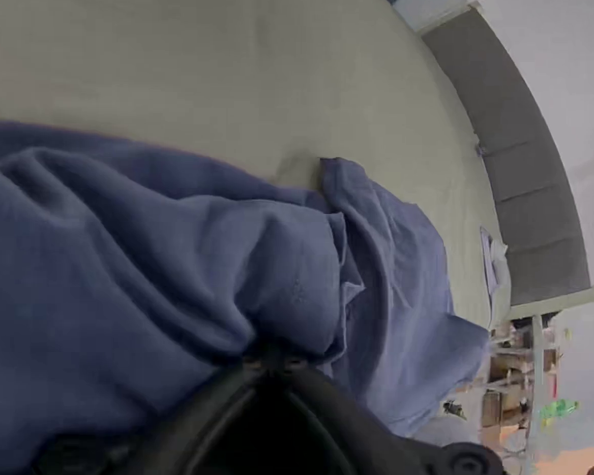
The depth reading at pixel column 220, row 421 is 0.064 m.
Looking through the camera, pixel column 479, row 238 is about 0.562 m away.
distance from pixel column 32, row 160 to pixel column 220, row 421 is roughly 0.086 m
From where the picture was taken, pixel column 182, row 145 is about 0.099 m away.
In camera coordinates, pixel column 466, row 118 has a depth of 0.788 m.
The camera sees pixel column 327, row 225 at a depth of 0.117 m.
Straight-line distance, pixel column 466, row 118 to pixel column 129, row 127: 0.997 m.
